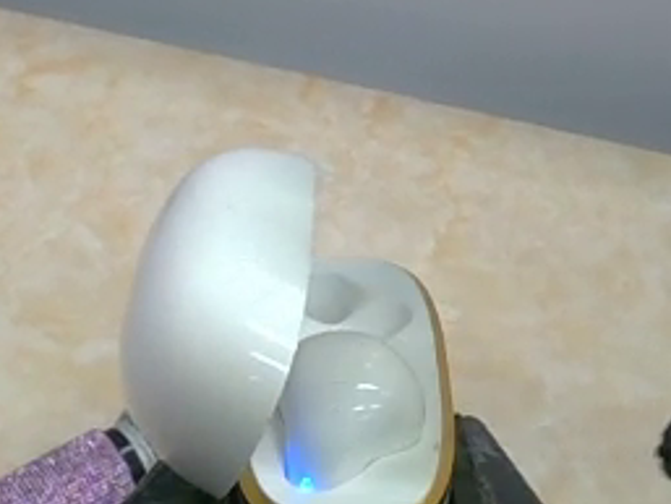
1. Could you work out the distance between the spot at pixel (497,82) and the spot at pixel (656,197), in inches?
6.6 inches.
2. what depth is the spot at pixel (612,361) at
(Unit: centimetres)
60.8 centimetres.
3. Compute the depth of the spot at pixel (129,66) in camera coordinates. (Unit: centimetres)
78.2 centimetres.
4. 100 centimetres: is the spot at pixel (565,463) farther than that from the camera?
No.
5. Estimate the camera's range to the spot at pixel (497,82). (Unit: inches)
33.1 inches.
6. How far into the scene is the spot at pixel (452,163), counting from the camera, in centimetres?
73.4 centimetres.
